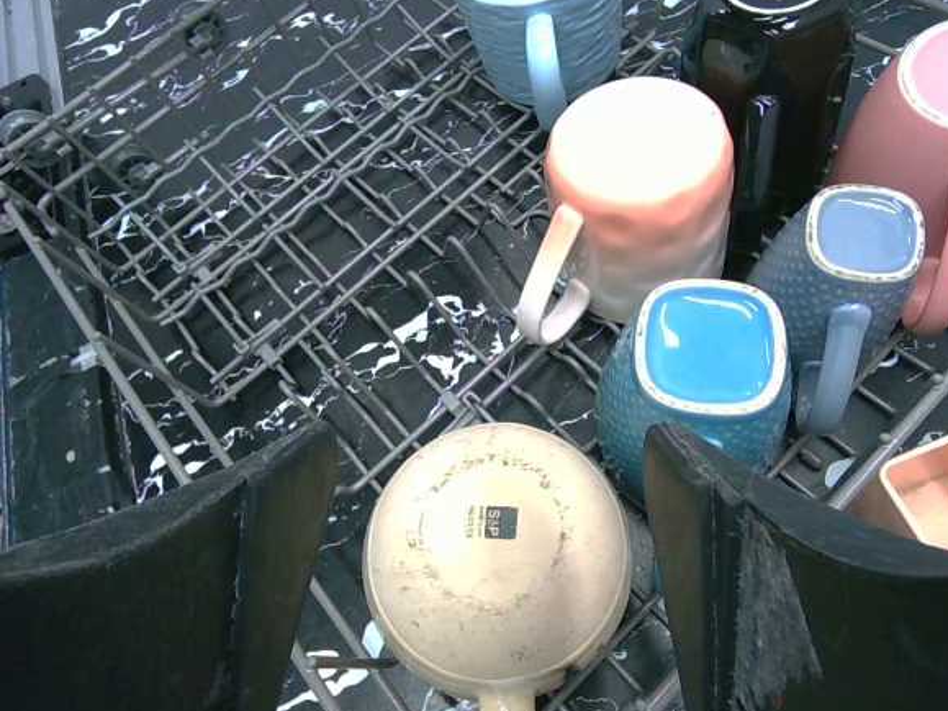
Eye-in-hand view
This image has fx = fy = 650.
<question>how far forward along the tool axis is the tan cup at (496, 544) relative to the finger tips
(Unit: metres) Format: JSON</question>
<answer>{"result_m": 0.005}</answer>
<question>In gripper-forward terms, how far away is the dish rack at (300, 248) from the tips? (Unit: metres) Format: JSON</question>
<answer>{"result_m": 0.239}</answer>
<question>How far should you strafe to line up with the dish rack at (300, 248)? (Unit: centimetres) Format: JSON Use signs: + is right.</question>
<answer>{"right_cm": -13.2}</answer>
